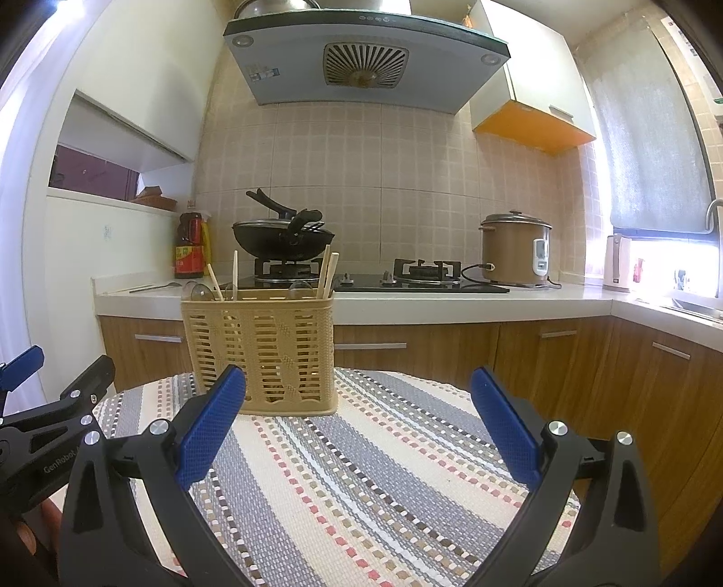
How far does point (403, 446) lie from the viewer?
255 mm

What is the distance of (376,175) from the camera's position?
1.05m

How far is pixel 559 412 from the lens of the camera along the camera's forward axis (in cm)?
64.0

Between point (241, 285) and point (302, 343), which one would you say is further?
point (241, 285)

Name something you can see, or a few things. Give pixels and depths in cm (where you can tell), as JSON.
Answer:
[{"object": "range hood", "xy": [361, 49]}, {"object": "rice cooker", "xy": [515, 249], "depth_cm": 81.0}]

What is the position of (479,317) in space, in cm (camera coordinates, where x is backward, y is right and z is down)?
(-54.2, 25.0, 4.8)

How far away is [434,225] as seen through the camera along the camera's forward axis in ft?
3.62

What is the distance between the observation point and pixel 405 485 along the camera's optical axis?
0.660ft

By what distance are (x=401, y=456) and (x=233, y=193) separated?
1112 mm

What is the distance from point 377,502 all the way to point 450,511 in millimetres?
61

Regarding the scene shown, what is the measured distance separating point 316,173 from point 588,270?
52.12 inches

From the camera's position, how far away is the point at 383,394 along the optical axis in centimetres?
36.2

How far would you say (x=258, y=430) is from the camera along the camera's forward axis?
275 mm

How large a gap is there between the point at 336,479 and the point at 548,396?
70.7 centimetres

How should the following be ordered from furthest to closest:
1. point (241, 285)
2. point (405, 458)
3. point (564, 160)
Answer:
1. point (564, 160)
2. point (241, 285)
3. point (405, 458)

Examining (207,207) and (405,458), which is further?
(207,207)

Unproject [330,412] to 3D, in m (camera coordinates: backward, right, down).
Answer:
(-0.315, -0.036, 0.144)

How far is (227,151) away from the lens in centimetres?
97.9
